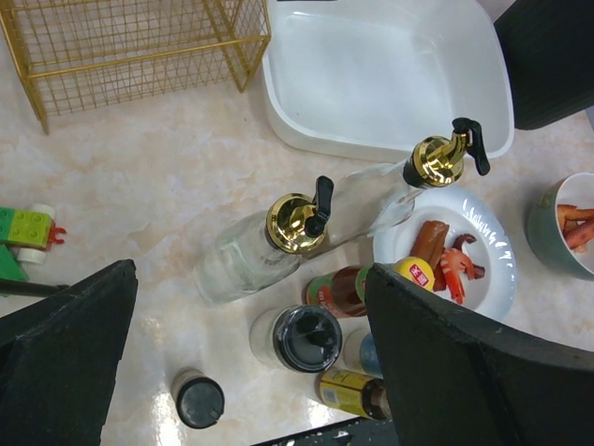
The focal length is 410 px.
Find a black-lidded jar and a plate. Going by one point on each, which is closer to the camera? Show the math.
Black-lidded jar: at (197, 392), depth ≈ 34.0 cm
Plate: at (448, 204), depth ≈ 54.5 cm
Compare the depths: 34.0 < 54.5
Closer: black-lidded jar
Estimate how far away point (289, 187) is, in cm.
53.0
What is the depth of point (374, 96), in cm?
60.2
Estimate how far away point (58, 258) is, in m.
0.440
